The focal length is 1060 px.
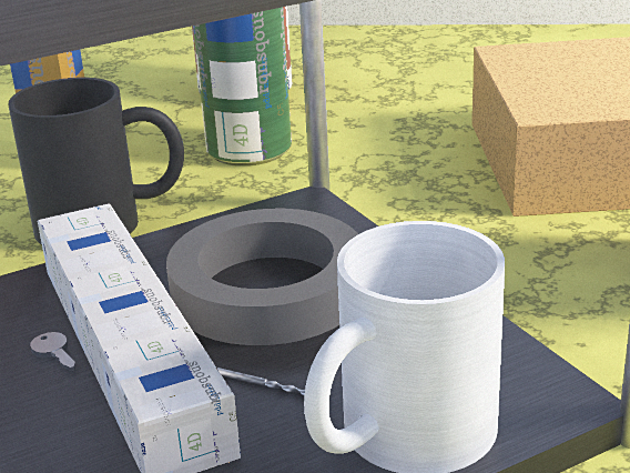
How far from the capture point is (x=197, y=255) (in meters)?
0.59

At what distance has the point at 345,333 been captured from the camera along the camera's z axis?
1.392ft

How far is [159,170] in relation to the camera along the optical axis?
79.9cm

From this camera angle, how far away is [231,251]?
62.8 centimetres

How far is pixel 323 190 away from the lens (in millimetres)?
716

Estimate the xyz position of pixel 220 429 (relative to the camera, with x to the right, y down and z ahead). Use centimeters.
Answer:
(-4.2, 8.4, 46.5)

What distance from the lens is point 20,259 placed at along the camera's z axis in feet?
2.26

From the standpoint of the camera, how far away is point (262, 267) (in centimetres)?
62.9

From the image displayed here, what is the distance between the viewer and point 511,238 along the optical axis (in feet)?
2.23

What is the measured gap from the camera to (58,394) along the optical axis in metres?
0.53
